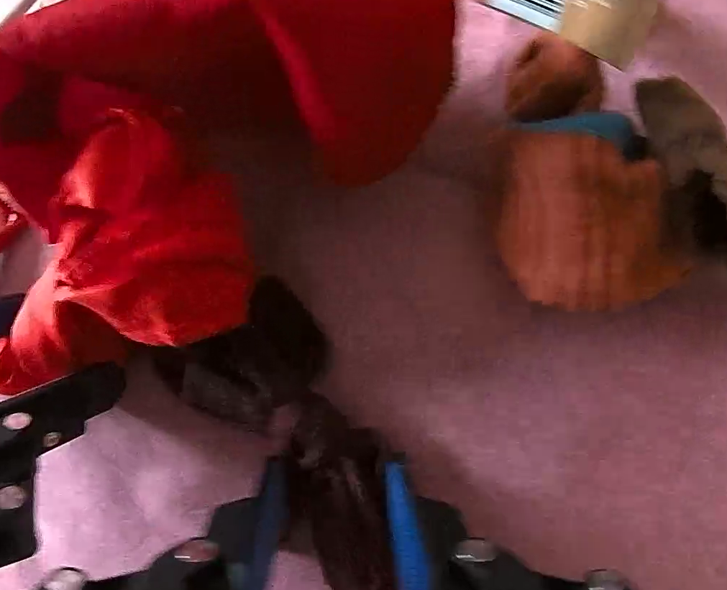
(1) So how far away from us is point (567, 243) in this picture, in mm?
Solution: About 91 mm.
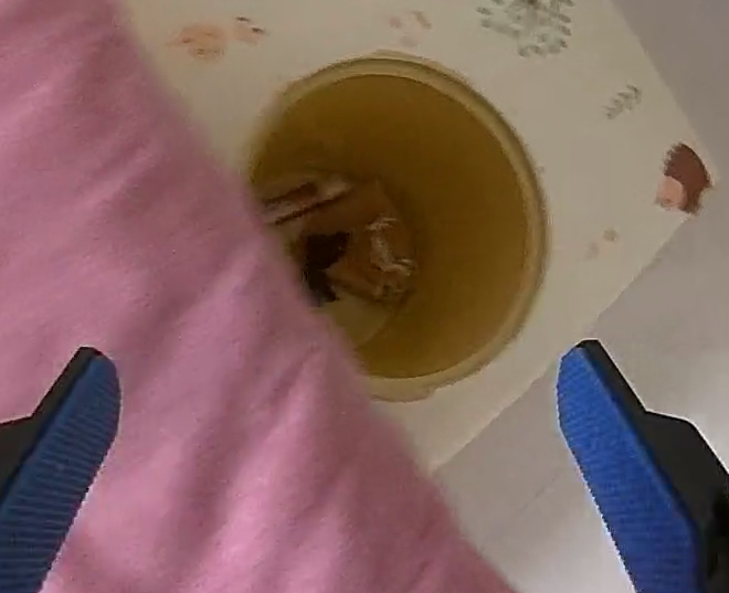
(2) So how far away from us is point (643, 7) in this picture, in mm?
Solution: About 1062 mm.
